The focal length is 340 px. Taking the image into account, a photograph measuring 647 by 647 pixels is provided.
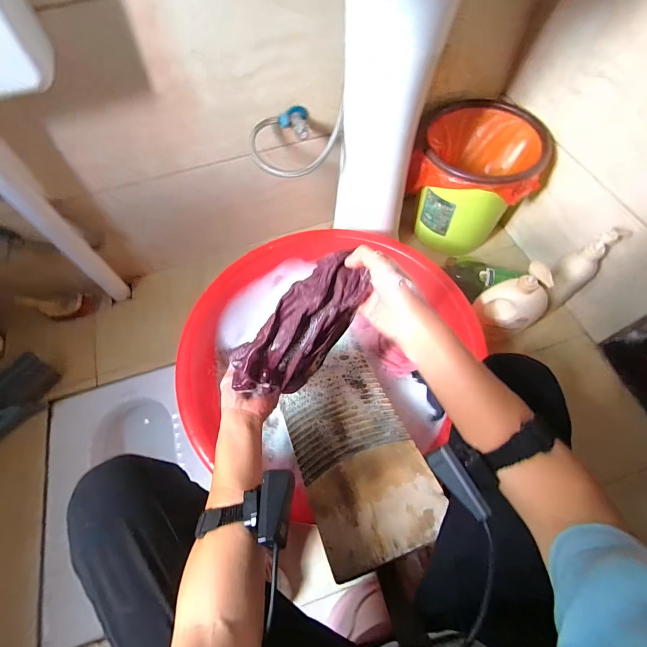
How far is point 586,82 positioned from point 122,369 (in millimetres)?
1211

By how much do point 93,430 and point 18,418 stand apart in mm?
166

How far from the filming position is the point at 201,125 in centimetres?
68.3

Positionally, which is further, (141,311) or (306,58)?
(141,311)

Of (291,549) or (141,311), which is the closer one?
(291,549)

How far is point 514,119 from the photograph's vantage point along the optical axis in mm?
781

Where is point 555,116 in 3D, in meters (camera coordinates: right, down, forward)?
(0.506, -0.452, 0.739)

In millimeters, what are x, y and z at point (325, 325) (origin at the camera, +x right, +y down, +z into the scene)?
(3, 2, 408)

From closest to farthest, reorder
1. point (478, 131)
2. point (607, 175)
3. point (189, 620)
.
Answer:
point (189, 620) → point (607, 175) → point (478, 131)

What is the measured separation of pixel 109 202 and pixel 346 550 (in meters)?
0.821

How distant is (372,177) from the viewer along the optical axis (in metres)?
0.758

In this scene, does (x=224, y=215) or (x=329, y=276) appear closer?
(x=329, y=276)

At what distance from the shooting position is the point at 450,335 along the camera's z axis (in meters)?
0.327

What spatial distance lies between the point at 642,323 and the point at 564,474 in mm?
775

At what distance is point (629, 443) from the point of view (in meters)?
0.723

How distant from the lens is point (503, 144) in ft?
2.661

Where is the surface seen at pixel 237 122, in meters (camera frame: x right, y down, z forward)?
(-0.179, -0.420, 0.708)

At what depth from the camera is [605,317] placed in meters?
0.778

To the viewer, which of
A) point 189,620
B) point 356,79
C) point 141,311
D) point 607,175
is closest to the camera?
point 189,620

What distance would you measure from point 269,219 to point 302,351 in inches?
24.46

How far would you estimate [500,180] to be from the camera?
68.8 cm

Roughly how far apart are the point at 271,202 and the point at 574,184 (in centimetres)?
71.6

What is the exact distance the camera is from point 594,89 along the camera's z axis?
653 millimetres
